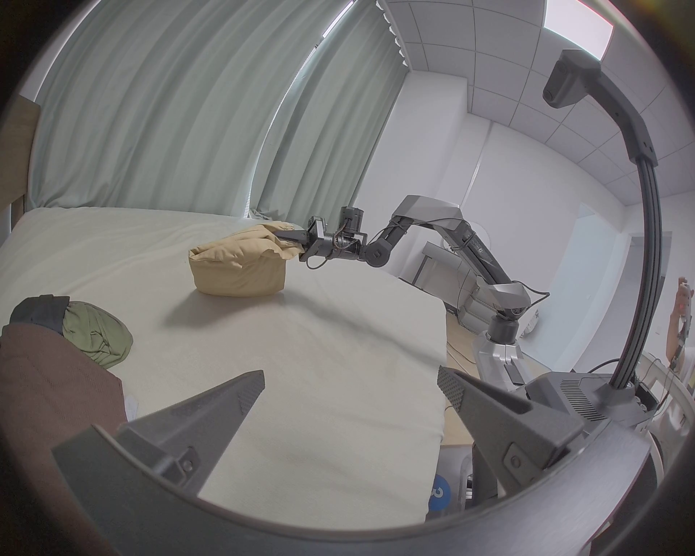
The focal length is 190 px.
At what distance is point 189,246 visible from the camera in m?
0.52

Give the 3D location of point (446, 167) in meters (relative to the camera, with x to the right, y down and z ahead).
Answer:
(1.418, -1.584, 2.239)

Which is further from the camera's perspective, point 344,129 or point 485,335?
point 344,129

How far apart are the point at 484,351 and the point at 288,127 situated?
5.533 feet

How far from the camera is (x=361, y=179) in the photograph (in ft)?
6.95

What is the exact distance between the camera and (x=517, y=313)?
0.37 m

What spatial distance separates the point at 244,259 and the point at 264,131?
122.4cm

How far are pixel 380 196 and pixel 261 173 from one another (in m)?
1.41

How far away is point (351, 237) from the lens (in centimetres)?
43.6

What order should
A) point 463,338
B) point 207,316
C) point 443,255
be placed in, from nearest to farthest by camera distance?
point 207,316 → point 463,338 → point 443,255

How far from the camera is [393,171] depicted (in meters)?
2.02

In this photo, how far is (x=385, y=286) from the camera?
3.170 feet

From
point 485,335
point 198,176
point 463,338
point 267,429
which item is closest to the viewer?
point 267,429

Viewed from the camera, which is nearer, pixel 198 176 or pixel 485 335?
pixel 485 335

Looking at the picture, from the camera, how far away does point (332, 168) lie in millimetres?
1704

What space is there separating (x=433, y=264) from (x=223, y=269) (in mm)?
2656

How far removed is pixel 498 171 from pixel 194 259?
3.37 m

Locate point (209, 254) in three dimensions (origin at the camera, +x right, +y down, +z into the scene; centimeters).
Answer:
(-24.9, -4.3, 29.2)

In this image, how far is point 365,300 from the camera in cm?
69.0

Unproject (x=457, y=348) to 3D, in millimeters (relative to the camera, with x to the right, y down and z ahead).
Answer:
(1096, 691, 1640)

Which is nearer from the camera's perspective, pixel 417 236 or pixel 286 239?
pixel 286 239

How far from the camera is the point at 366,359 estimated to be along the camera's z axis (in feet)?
1.32

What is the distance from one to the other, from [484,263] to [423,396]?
1.089 feet
